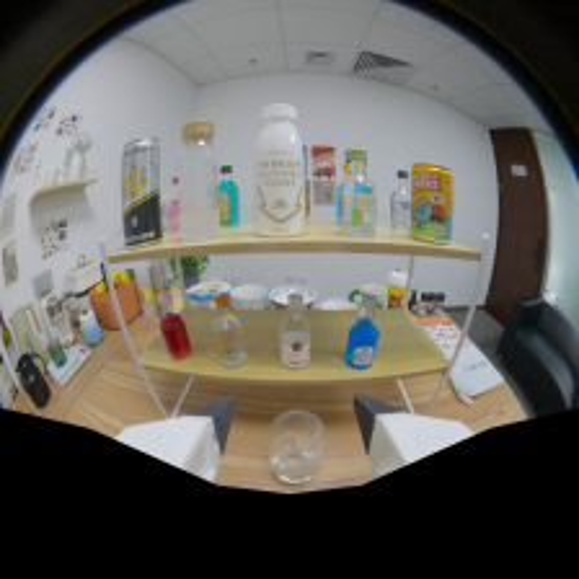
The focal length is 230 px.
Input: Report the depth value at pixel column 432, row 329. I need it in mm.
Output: approximately 627 mm
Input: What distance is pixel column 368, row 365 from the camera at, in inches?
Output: approximately 10.9 in
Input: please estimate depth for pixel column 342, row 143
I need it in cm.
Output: approximately 165.7 cm
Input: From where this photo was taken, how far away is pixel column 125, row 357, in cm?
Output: approximately 50.4 cm
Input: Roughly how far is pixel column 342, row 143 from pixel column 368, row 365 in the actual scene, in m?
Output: approximately 2.011 m
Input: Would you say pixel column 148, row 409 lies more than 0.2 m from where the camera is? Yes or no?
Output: yes
